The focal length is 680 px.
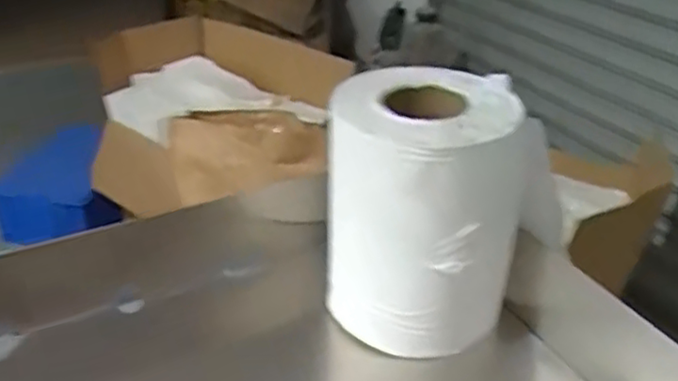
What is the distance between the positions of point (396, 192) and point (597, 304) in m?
0.243

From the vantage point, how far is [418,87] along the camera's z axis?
62.6 centimetres

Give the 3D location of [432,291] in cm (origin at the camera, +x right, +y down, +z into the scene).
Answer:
(8.5, 9.2, 61.6)

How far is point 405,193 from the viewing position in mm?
566

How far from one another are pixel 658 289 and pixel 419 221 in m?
1.630

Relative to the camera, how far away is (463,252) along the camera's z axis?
1.931 ft

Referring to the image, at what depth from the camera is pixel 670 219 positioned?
187.7 centimetres

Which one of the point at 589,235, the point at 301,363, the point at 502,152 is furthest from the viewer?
the point at 589,235

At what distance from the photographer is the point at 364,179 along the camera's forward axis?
58.6 centimetres

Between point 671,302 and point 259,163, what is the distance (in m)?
1.314

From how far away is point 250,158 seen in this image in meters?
1.371

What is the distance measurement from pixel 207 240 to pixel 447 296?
0.264 metres

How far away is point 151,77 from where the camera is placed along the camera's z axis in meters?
2.138

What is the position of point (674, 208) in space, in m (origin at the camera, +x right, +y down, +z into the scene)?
(0.922, 0.050, 1.859)

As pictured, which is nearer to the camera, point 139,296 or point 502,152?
point 502,152

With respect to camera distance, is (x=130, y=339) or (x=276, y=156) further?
(x=276, y=156)

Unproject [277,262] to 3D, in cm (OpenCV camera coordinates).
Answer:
(-6.9, 8.0, 75.7)

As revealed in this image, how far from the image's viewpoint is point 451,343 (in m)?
0.652

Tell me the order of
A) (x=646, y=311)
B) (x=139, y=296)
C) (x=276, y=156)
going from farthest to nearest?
(x=646, y=311)
(x=276, y=156)
(x=139, y=296)

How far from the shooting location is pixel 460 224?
572 mm

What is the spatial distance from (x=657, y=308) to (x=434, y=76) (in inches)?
64.12

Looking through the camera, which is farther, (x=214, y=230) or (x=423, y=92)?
(x=214, y=230)

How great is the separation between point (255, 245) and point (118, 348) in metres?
0.181
